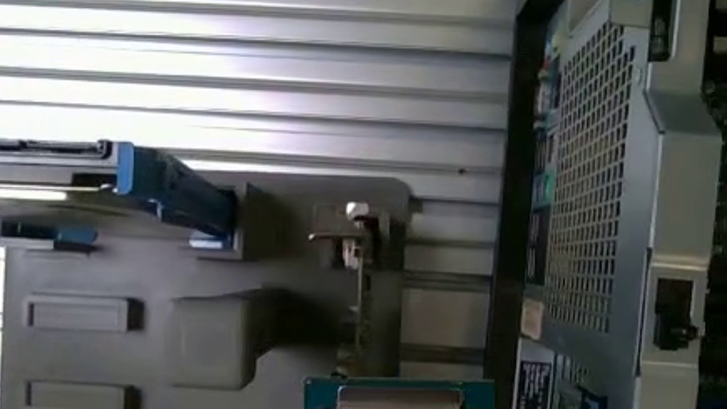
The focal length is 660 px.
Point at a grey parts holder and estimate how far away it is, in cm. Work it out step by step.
Location: (152, 376)
Edge pixels: (2, 358), (398, 358)
Span in pixels = 398 - 2 = 396 px
True span ≈ 20.8 cm
Depth = focal length × true span / span in pixels = 660 × 20.8 / 396 = 34.7 cm
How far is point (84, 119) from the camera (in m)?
0.35
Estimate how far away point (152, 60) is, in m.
0.35
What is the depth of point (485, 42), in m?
0.34
